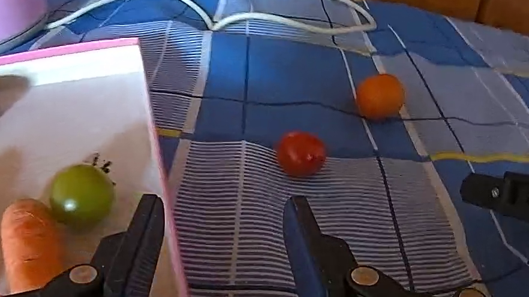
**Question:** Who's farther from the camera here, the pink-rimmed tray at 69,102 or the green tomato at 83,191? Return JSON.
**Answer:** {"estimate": "pink-rimmed tray"}

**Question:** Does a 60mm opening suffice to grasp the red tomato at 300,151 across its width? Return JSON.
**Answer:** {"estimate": true}

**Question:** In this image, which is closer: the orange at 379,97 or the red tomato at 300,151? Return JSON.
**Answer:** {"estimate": "red tomato"}

